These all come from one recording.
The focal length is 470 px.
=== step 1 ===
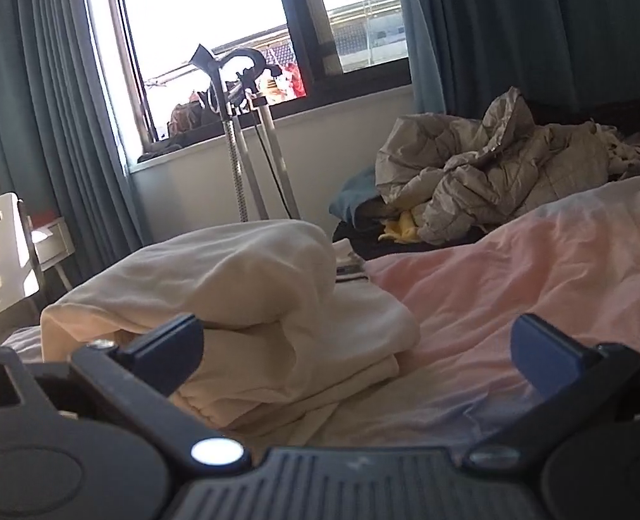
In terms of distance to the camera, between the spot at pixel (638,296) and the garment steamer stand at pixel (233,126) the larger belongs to the garment steamer stand at pixel (233,126).
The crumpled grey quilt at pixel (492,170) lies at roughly 1.14 meters from the camera.
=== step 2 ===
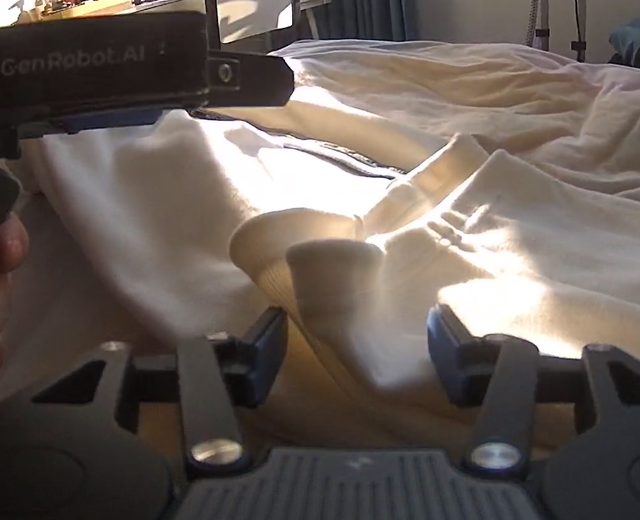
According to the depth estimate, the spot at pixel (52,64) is 0.08 meters from the camera.
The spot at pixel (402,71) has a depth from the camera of 0.54 meters.
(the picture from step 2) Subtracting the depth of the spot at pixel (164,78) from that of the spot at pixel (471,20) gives 1.47 meters.
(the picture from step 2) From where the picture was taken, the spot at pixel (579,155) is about 0.37 meters away.
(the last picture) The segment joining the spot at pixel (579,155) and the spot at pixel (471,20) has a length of 1.49 meters.
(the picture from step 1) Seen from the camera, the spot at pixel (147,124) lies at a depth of 1.92 meters.
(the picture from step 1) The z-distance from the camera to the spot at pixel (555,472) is 0.05 meters.
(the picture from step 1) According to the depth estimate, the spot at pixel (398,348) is 0.44 meters from the camera.
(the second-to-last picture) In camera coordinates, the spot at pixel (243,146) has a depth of 1.44 meters.
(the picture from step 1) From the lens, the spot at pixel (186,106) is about 1.92 meters away.
